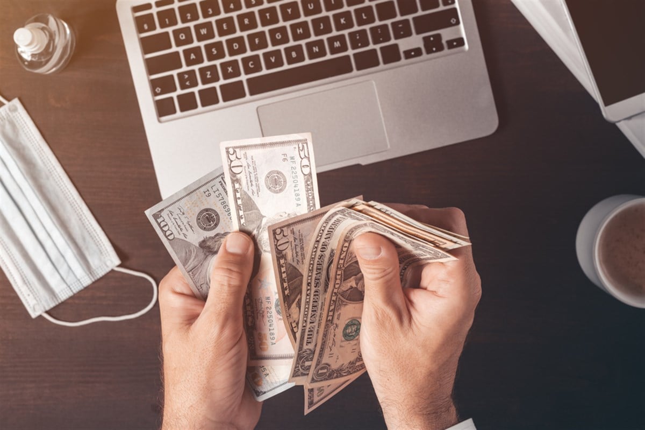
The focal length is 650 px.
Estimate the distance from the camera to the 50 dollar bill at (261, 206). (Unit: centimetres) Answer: 50.3 cm
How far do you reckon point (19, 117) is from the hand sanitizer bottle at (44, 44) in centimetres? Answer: 6.9 cm
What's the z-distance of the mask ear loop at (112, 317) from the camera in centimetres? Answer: 54.9 cm
